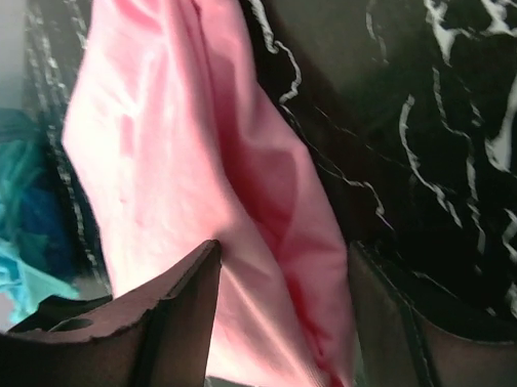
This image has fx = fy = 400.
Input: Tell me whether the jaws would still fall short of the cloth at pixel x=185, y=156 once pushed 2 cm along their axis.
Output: Yes
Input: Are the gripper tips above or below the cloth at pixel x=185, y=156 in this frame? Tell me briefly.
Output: The gripper tips appear below the cloth at pixel x=185, y=156 in the frame.
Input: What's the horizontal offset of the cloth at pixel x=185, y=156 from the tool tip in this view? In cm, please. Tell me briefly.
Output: Laterally, the cloth at pixel x=185, y=156 lies away from the gripper tips by 3.9 cm left.
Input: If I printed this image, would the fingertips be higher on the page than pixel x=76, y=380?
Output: Yes.
